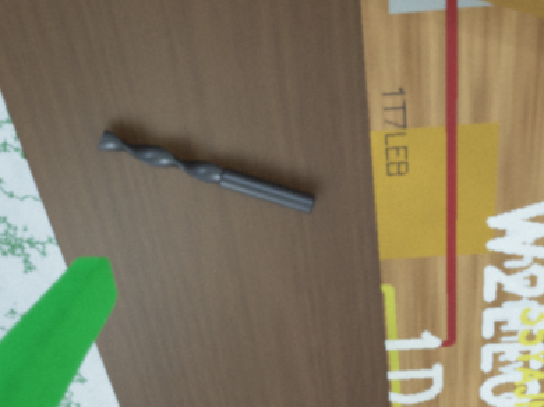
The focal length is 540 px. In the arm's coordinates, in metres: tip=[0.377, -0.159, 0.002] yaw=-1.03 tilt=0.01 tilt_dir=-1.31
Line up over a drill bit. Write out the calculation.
Drill bit: at (214, 174)
Where the gripper would land: (351, 103)
Offset right in the image: about -0.043 m
Offset up in the image: about -0.022 m
Image right, in the arm's axes = (cos(yaw), sin(yaw)) = (cos(-1.03), sin(-1.03)) = (0.515, -0.857)
Image up, in the arm's axes = (-sin(yaw), cos(yaw)) = (0.857, 0.515)
Move = offset right * image right + offset up * image up = -0.043 * (0.515, -0.857) + (-0.022) * (0.857, 0.515) = (-0.041, 0.026) m
Goal = tip + move = (0.377, -0.159) + (-0.041, 0.026) = (0.336, -0.133) m
Length of the move = sqrt((-0.041)^2 + 0.026^2) = 0.049 m
Already lined up (within 0.02 m)? 0.049 >= 0.02, so no
